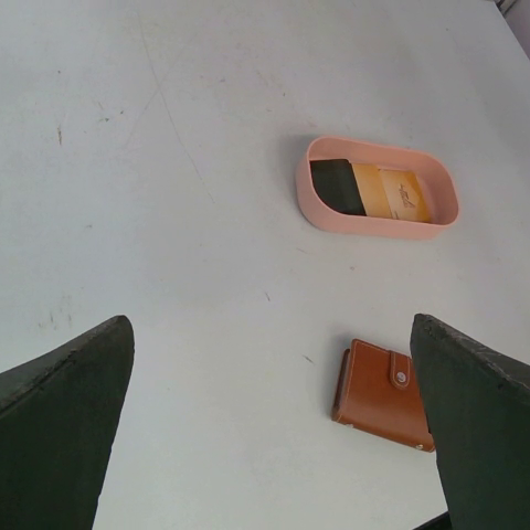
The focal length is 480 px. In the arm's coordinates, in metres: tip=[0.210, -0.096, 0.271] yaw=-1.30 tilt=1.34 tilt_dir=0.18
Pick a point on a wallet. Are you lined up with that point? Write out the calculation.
Wallet: pixel (379, 405)
Spot straight below the gripper: (160, 426)
Error right in the image ≈ 0.189 m
Error up in the image ≈ 0.022 m
Image right, in the arm's axes = (cos(yaw), sin(yaw)) = (cos(-1.30), sin(-1.30)) = (0.267, -0.964)
Image up, in the arm's axes = (-sin(yaw), cos(yaw)) = (0.964, 0.267)
Move = error right × image right + error up × image up = 0.189 × (0.267, -0.964) + 0.022 × (0.964, 0.267) = (0.072, -0.176) m
Goal = tip + move = (0.210, -0.096) + (0.072, -0.176) = (0.282, -0.272) m
Length of the move = √(0.072² + (-0.176)²) = 0.190 m
Lined up (within 0.02 m)? 0.190 ≥ 0.02, so no
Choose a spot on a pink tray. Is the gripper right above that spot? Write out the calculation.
Pink tray: pixel (327, 148)
Spot straight below the gripper: (160, 426)
Error right in the image ≈ 0.152 m
Error up in the image ≈ 0.300 m
Image right, in the arm's axes = (cos(yaw), sin(yaw)) = (cos(-1.30), sin(-1.30)) = (0.267, -0.964)
Image up, in the arm's axes = (-sin(yaw), cos(yaw)) = (0.964, 0.267)
Move = error right × image right + error up × image up = 0.152 × (0.267, -0.964) + 0.300 × (0.964, 0.267) = (0.330, -0.066) m
Goal = tip + move = (0.210, -0.096) + (0.330, -0.066) = (0.540, -0.162) m
Length of the move = √(0.330² + (-0.066)²) = 0.337 m
Lined up (within 0.02 m)? 0.337 ≥ 0.02, so no
